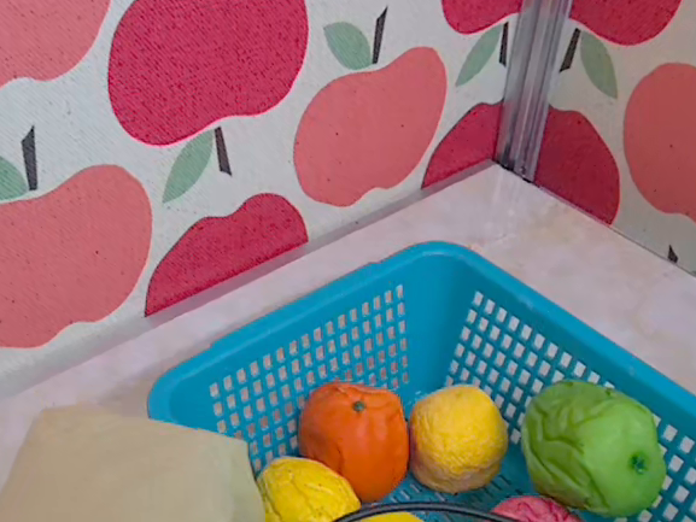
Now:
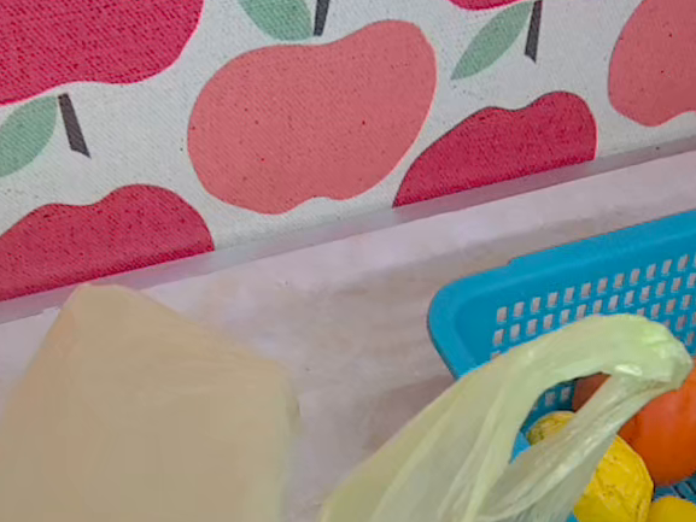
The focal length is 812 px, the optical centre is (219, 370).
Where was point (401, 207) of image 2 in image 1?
[152, 315]
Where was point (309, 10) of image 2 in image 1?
[20, 171]
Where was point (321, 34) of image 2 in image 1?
[36, 188]
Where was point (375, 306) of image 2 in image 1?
[133, 407]
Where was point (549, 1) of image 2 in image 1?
[227, 127]
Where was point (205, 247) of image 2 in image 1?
out of view
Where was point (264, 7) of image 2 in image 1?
out of view
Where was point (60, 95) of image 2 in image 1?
out of view
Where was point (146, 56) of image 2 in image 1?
out of view
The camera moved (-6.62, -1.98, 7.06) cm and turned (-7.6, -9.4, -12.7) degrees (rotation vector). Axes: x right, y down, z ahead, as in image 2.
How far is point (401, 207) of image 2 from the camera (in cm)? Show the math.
In image 1: (152, 315)
Lens distortion: small, but non-square pixels can throw off triangulation
Estimated depth ≈ 65.7 cm
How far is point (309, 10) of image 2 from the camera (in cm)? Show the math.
In image 1: (20, 171)
Lens distortion: small, but non-square pixels can throw off triangulation
Estimated depth ≈ 52.2 cm
